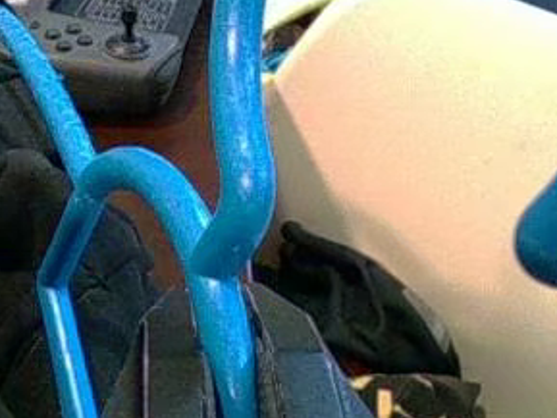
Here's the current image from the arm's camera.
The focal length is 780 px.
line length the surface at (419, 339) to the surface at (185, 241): 56 cm
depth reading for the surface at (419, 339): 63 cm
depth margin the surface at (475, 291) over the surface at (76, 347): 47 cm
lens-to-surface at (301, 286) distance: 68 cm
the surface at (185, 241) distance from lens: 9 cm
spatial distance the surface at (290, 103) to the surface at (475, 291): 20 cm
